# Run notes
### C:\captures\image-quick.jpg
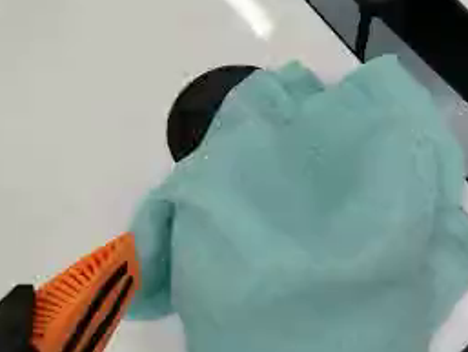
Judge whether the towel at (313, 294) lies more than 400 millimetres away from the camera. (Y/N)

N

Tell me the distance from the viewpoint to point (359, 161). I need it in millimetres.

200

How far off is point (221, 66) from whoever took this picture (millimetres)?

301

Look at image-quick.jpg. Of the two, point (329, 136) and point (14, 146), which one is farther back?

point (14, 146)

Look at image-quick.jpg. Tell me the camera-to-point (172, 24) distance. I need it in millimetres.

315

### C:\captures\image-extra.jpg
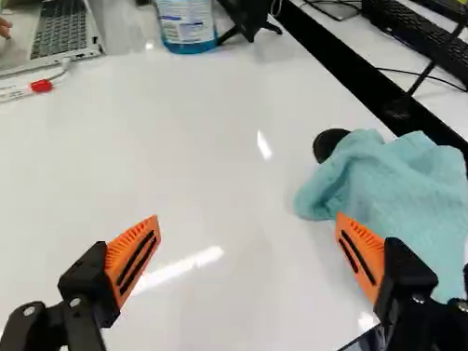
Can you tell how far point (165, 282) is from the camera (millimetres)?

232

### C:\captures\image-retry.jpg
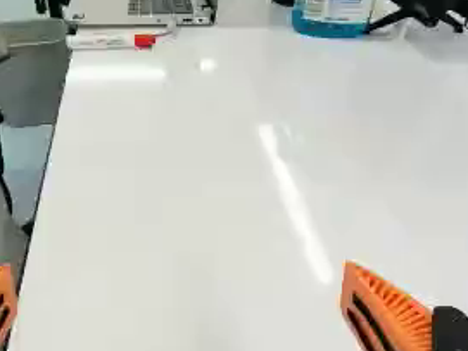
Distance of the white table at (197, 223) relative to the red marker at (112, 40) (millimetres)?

349

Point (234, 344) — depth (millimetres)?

237

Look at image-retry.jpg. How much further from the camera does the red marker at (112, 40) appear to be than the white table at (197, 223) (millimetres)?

236

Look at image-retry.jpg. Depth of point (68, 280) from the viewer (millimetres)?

258

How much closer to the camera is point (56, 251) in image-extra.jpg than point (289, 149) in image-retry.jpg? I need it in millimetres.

150

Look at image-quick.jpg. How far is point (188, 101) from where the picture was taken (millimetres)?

293

